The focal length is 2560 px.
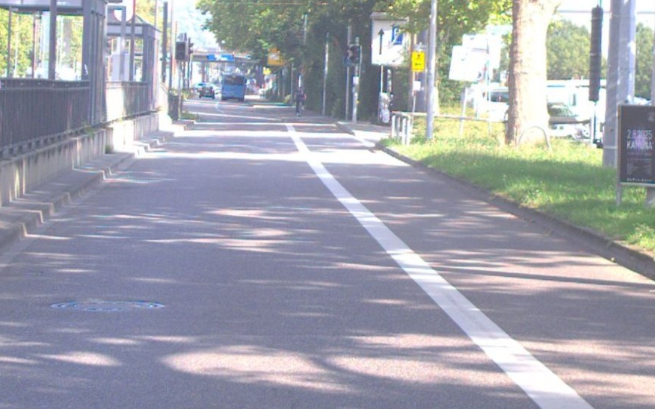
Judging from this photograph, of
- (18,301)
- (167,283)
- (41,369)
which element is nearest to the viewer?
(41,369)

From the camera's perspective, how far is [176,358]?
14090 millimetres

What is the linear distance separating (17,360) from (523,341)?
3140mm

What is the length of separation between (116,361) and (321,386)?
1372mm

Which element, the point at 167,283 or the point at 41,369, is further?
the point at 167,283

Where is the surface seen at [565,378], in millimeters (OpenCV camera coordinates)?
(1238, 903, 13412)

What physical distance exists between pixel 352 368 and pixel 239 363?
2.05 feet

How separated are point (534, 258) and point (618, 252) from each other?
51.6 inches

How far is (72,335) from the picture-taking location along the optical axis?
50.6 ft

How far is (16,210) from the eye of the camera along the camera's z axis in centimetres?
2664

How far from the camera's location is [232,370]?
1334cm

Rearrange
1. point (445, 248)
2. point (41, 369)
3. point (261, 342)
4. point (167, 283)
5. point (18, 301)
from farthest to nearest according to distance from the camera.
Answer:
point (445, 248) > point (167, 283) > point (18, 301) > point (261, 342) > point (41, 369)

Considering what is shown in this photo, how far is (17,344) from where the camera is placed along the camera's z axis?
48.8 feet

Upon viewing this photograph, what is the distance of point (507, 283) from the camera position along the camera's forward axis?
64.5ft

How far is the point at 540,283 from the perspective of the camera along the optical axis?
19.7 m

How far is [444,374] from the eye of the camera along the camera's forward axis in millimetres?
13466

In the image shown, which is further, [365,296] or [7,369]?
[365,296]

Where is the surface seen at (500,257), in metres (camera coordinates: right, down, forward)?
(1.51, 0.46, 22.43)

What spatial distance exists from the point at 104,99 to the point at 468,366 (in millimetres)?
30933

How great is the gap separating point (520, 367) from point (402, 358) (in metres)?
0.74

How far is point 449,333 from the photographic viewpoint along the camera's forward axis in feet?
51.8

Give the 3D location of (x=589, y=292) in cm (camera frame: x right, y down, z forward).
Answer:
(193, 64, 1903)

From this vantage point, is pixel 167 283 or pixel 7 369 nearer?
pixel 7 369
